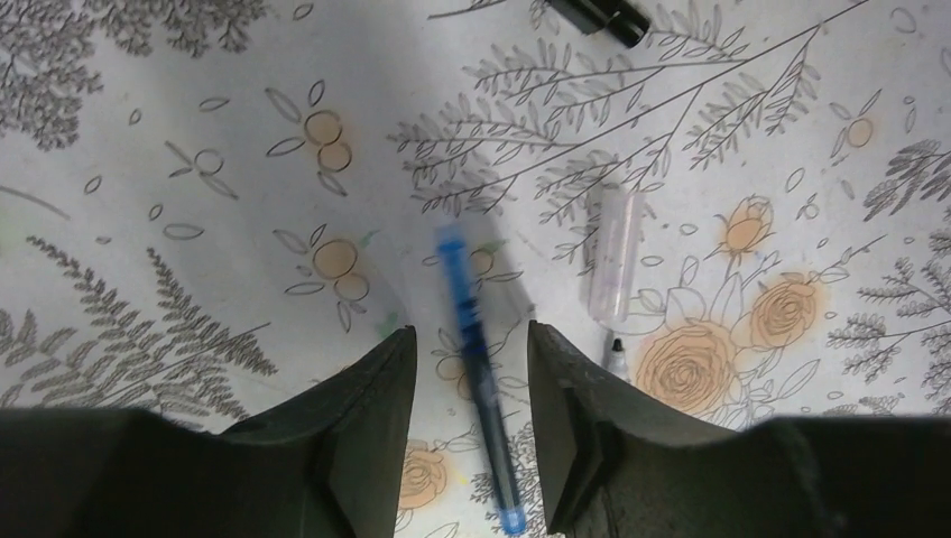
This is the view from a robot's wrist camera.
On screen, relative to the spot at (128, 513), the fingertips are higher.
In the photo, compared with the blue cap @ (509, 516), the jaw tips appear higher.
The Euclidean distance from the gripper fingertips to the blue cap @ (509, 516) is 78 millimetres.
